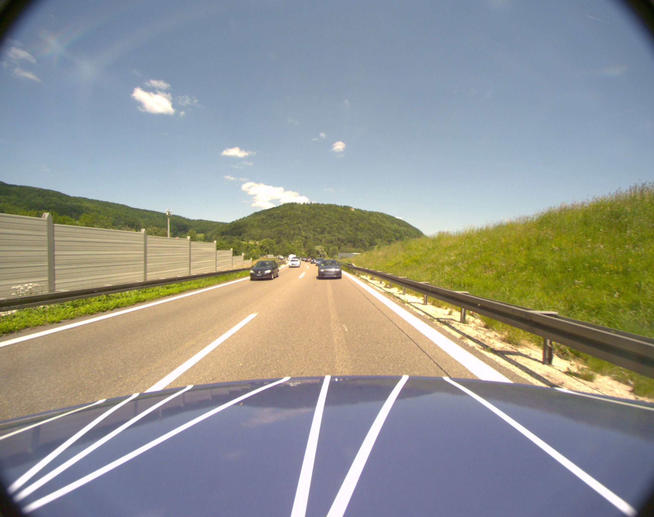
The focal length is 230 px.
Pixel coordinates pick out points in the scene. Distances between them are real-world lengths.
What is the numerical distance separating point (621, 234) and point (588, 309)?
373 centimetres

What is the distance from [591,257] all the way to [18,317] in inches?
611

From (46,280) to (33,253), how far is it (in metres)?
0.97

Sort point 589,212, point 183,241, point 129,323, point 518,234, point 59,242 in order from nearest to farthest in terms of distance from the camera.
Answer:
point 129,323 < point 59,242 < point 589,212 < point 518,234 < point 183,241

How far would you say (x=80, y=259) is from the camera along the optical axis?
8.77 meters

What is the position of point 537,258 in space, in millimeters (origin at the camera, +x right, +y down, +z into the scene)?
(7565, -93, 8327)

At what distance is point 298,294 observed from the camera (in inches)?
415

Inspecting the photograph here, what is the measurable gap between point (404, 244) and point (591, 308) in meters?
22.0

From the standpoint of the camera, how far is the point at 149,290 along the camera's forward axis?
31.1 feet

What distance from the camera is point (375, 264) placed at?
2583cm

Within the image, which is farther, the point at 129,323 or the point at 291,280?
the point at 291,280

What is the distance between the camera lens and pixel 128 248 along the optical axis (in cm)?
1083

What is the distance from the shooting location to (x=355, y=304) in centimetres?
803

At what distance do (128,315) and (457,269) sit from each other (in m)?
13.6

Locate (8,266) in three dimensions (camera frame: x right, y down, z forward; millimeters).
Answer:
(-9450, 156, 6795)

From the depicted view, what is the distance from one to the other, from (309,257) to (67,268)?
235 ft

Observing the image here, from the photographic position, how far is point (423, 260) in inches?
700

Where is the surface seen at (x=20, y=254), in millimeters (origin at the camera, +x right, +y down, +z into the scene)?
(-9440, -210, 7049)

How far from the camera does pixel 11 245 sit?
22.5 feet

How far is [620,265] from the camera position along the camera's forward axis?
5.81 meters

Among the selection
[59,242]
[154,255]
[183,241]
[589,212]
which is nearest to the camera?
[59,242]

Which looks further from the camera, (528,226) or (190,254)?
(190,254)

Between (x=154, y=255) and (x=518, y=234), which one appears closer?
(x=518, y=234)
